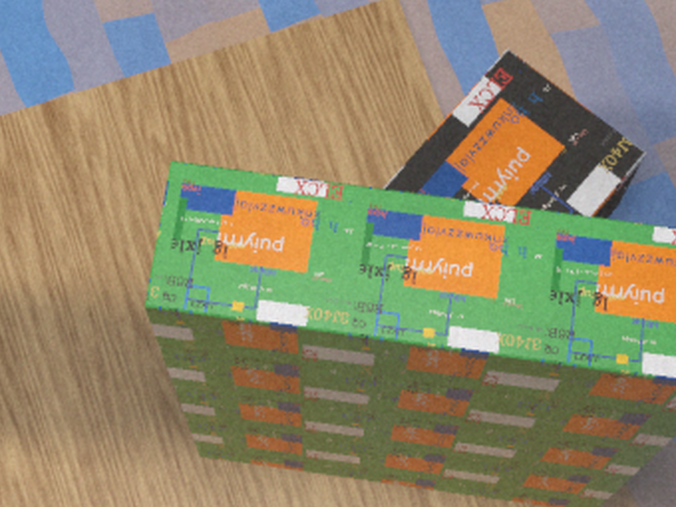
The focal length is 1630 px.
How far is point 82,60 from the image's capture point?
92.1 centimetres

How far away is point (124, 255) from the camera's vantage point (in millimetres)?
884

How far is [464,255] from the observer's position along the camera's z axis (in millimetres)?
583

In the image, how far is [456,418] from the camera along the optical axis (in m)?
0.678

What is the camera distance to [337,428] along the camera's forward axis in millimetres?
731

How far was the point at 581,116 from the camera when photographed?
0.824 meters

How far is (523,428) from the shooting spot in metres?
0.677

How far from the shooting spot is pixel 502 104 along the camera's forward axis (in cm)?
82.6

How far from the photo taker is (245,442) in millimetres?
794
